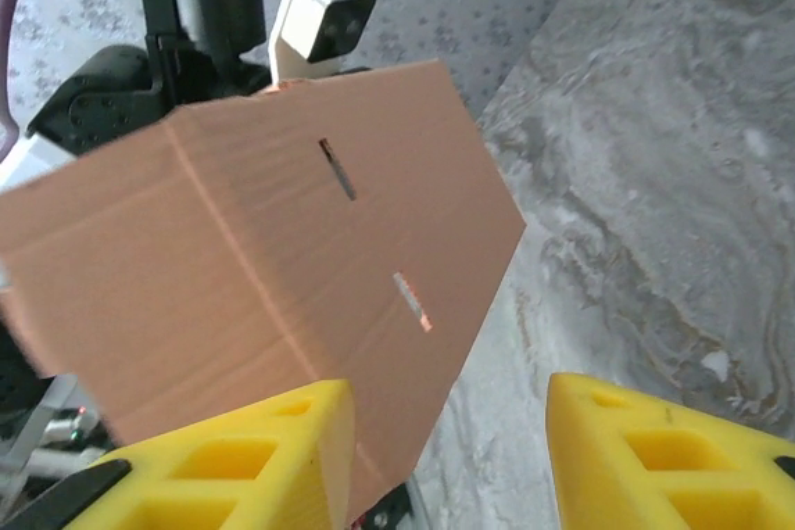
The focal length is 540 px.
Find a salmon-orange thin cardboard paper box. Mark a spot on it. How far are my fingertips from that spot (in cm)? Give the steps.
Where the fingertips would meet: pixel (452, 402), depth ~ 9.3 cm
Salmon-orange thin cardboard paper box: pixel (260, 246), depth ~ 11.4 cm
Forward = object depth - fingertip depth = 11.4 - 9.3 = 2.1 cm
Right of the fingertips ~ -4.0 cm
Down from the fingertips ~ -2.5 cm
Total distance = sqrt(forward**2 + right**2 + down**2) = sqrt(2.1**2 + (-4.0)**2 + (-2.5)**2) = 5.2 cm
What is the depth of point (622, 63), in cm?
61.1
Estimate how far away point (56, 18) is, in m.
0.644
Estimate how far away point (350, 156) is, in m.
0.162
